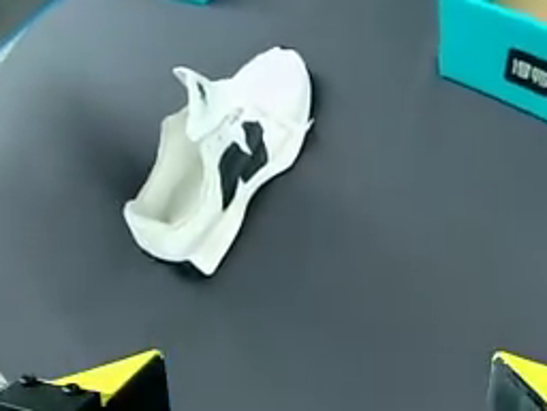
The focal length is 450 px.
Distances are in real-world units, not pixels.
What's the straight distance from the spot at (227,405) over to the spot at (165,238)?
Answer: In the real scene, the spot at (227,405) and the spot at (165,238) are separated by 186 mm, point to point.
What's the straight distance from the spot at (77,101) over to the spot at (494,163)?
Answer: In the real scene, the spot at (77,101) and the spot at (494,163) are separated by 641 mm, point to point.
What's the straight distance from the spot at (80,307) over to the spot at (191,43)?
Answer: In the real scene, the spot at (80,307) and the spot at (191,43) are separated by 415 mm, point to point.
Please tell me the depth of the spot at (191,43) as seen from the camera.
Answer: The distance from the camera to the spot at (191,43) is 656 mm.
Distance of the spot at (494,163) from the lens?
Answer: Looking through the camera, the spot at (494,163) is about 441 mm away.
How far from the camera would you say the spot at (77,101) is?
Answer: In camera coordinates, the spot at (77,101) has a depth of 700 mm.
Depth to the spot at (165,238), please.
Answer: In camera coordinates, the spot at (165,238) has a depth of 441 mm.
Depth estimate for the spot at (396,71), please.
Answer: From the viewpoint of this photo, the spot at (396,71) is 521 mm away.
